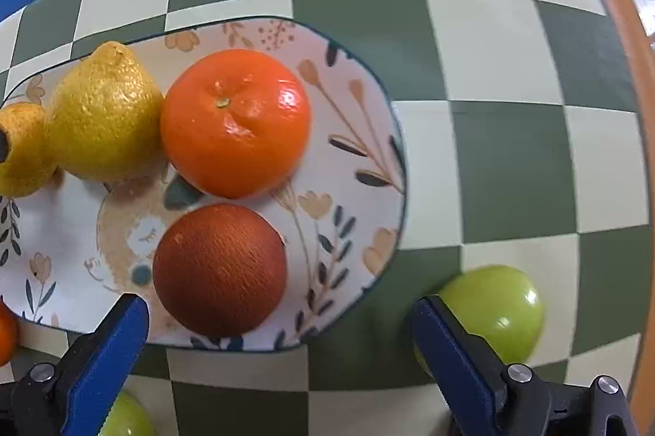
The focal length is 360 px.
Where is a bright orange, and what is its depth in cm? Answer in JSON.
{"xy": [236, 121], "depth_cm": 12.3}
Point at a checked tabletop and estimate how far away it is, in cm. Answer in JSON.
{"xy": [484, 52], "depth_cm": 16.2}
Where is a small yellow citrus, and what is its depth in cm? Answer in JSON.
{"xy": [21, 160], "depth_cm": 15.0}
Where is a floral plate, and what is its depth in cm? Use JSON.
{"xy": [357, 132], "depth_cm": 15.5}
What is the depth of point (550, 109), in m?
0.153
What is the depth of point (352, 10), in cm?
17.6
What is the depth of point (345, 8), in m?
0.176
